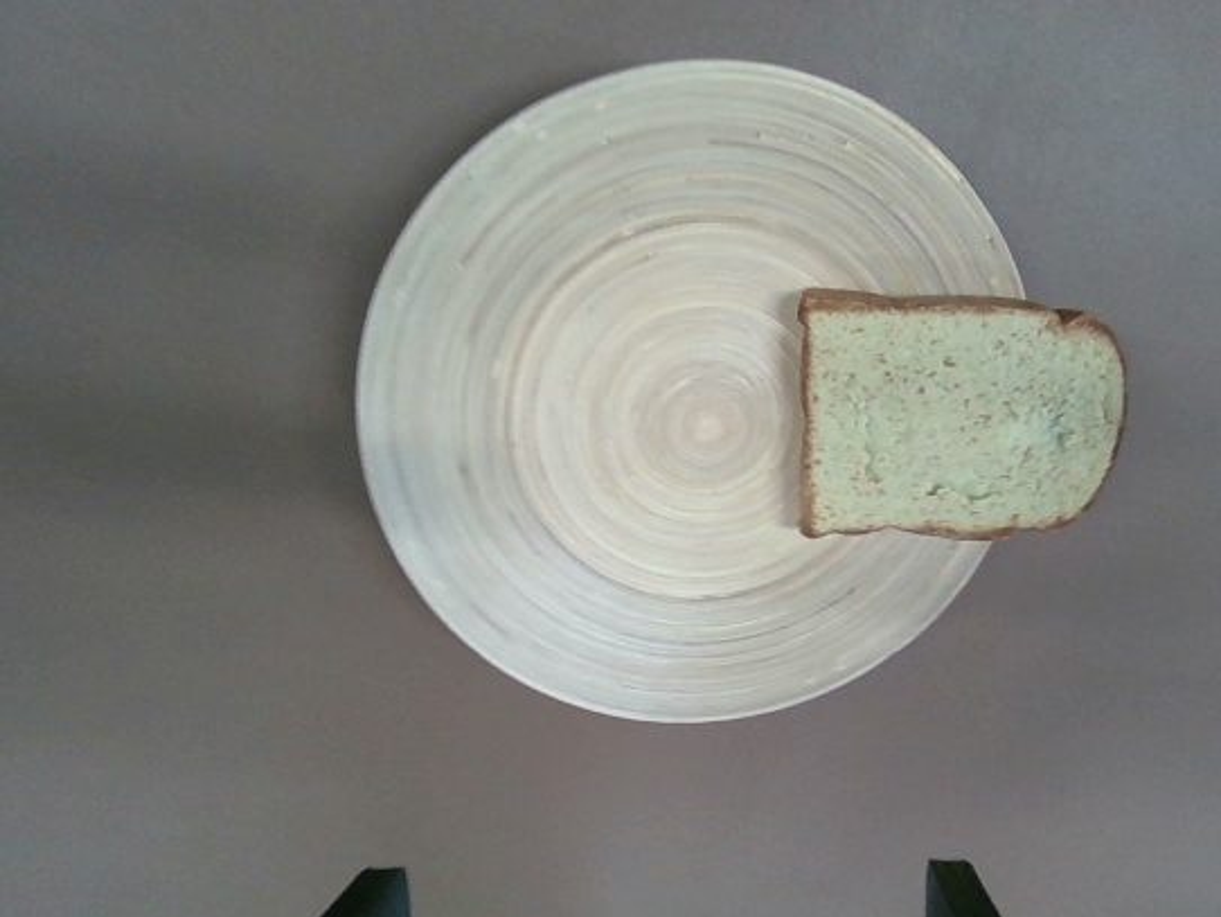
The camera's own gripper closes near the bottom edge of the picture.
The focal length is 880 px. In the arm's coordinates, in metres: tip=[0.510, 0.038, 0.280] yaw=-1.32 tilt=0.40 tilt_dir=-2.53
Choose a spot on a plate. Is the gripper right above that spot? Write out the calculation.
Plate: at (679, 406)
Where the gripper would land: (613, 426)
Error right in the picture ≈ 0.031 m
Error up in the picture ≈ 0.007 m
Picture right, in the arm's axes = (cos(yaw), sin(yaw)) = (cos(-1.32), sin(-1.32)) = (0.248, -0.969)
Picture up, in the arm's axes = (-sin(yaw), cos(yaw)) = (0.969, 0.248)
Move = error right × picture right + error up × picture up = 0.031 × (0.248, -0.969) + 0.007 × (0.969, 0.248) = (0.014, -0.028) m
Goal = tip + move = (0.510, 0.038) + (0.014, -0.028) = (0.524, 0.010) m
Distance to move = √(0.014² + (-0.028)²) = 0.031 m
Lined up (within 0.02 m)? 0.031 ≥ 0.02, so no
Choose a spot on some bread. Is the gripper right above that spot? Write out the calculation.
Bread: at (956, 417)
Where the gripper would land: (613, 426)
Error right in the picture ≈ 0.150 m
Error up in the picture ≈ 0.005 m
Picture right, in the arm's axes = (cos(yaw), sin(yaw)) = (cos(-1.32), sin(-1.32)) = (0.248, -0.969)
Picture up, in the arm's axes = (-sin(yaw), cos(yaw)) = (0.969, 0.248)
Move = error right × picture right + error up × picture up = 0.150 × (0.248, -0.969) + 0.005 × (0.969, 0.248) = (0.042, -0.144) m
Goal = tip + move = (0.510, 0.038) + (0.042, -0.144) = (0.552, -0.106) m
Distance to move = √(0.042² + (-0.144)²) = 0.150 m
Lined up (within 0.02 m)? 0.150 ≥ 0.02, so no
